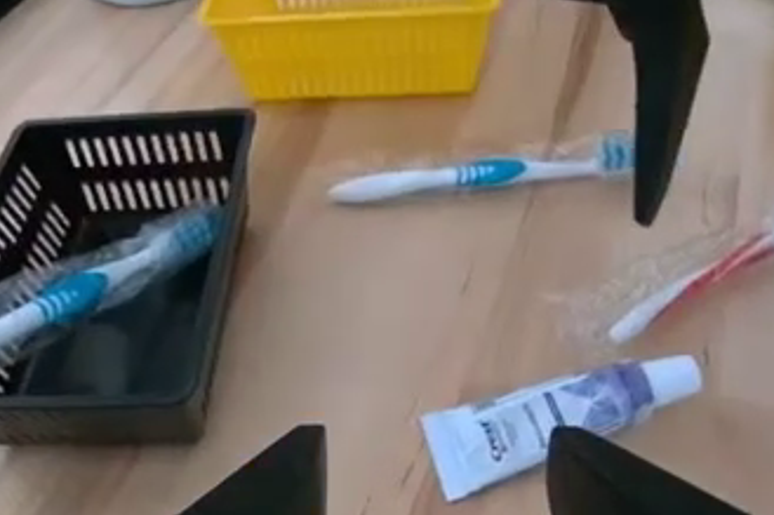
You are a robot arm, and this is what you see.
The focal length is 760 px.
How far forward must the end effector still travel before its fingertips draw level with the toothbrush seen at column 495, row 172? 26.9 cm more.
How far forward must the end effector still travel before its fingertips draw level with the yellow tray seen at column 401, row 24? 31.4 cm more.
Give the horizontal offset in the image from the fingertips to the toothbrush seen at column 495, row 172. 4.6 cm right to line up with the toothbrush seen at column 495, row 172.
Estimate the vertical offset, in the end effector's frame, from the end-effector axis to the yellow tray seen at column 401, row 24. The up/down offset of the yellow tray seen at column 401, row 24 from the tool axis, in the gripper's own frame, is 7.1 cm up.
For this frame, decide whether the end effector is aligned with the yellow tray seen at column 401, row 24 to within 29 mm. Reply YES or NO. NO
